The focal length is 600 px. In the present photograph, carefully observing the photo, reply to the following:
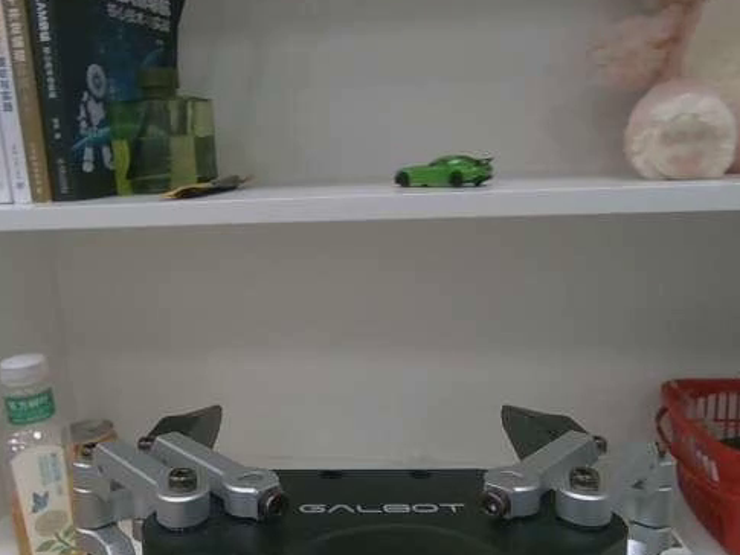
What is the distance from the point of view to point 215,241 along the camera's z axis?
704 mm

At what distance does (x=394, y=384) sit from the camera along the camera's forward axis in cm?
72.1

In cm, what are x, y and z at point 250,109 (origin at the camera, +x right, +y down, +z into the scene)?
(-13.4, -19.0, 66.8)

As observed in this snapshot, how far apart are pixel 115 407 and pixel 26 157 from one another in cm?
37.8

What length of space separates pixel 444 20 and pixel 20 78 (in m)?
0.412

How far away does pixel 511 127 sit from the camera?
0.648 meters

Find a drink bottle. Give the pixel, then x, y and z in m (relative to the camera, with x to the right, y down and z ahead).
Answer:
(34, 462), at (-0.306, 0.169, 0.525)

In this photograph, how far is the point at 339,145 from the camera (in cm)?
66.8

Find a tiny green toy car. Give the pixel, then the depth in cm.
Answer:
(444, 173), 47.8 cm

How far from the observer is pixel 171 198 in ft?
1.592

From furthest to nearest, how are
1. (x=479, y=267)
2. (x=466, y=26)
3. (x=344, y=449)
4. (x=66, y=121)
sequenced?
(x=344, y=449) > (x=479, y=267) > (x=466, y=26) > (x=66, y=121)

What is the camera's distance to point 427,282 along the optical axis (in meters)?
0.691

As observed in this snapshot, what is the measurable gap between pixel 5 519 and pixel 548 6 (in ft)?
2.600

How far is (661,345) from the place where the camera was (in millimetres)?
683

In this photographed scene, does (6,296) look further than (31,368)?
Yes

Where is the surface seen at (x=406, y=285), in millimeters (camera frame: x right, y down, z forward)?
(41, 10, 694)

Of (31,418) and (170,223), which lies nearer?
(170,223)

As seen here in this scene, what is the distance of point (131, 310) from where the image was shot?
73.4 centimetres

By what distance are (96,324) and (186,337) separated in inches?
4.79
